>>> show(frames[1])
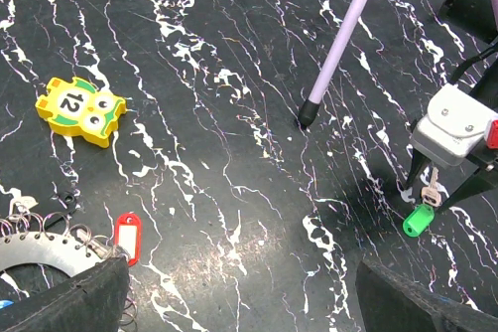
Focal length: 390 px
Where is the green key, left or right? Right
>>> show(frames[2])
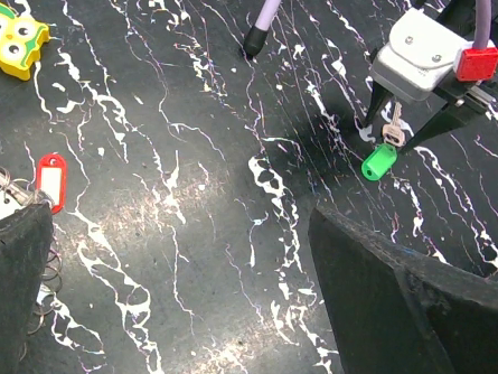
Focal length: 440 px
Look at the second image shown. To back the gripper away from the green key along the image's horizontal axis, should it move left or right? Left
